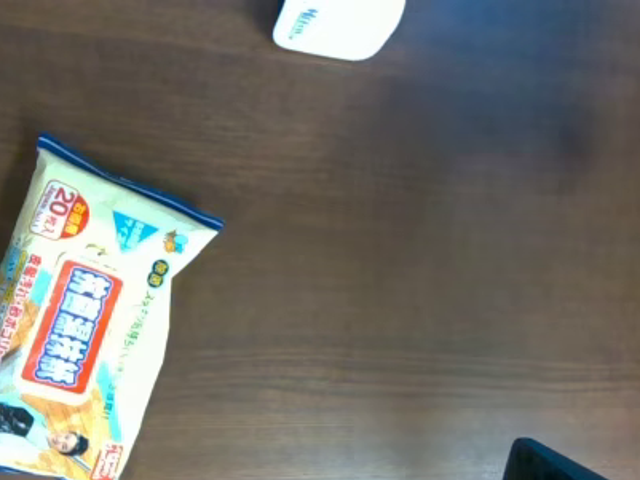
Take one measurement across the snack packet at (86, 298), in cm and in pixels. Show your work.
Physical span ~ 20.9 cm
Edges: (18, 469), (132, 183)
Span in the image = sqrt((132 - 18)**2 + (469 - 183)**2) = 308 px
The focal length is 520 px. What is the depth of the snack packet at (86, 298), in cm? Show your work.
Depth = focal length * physical span / span in the image = 520 * 20.9 / 308 = 35.3 cm
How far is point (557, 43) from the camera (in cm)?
49.0
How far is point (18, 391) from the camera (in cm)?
33.8
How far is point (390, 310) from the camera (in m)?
0.440
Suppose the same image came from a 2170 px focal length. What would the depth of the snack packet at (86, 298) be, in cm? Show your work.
Depth = focal length * physical span / span in the image = 2170 * 20.9 / 308 = 147.2 cm
